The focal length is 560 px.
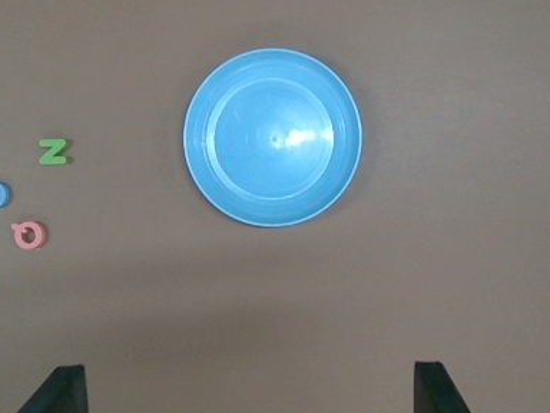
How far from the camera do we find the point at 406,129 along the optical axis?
627mm

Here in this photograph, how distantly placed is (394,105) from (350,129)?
6.2cm

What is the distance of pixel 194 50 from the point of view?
0.638 metres

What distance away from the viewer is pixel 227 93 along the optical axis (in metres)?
0.627

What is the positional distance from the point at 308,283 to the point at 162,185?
0.202 meters

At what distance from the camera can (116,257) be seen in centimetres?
65.1

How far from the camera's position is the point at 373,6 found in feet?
2.048

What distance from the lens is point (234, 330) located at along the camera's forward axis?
646mm

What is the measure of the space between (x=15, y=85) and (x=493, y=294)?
0.606 meters

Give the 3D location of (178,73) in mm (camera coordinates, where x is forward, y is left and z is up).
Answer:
(640, 112, 155)

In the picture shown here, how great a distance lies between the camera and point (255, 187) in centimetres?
63.2

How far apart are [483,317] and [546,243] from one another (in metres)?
0.111

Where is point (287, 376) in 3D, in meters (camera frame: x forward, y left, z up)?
(0.644, -0.014, -0.192)

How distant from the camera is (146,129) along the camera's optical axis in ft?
2.114

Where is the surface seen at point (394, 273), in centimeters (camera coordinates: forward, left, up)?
(63.3, -13.6, -7.5)

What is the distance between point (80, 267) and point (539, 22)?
60.0cm

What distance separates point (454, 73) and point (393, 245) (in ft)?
0.686

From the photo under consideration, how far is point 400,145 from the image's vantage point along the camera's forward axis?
62.8 cm
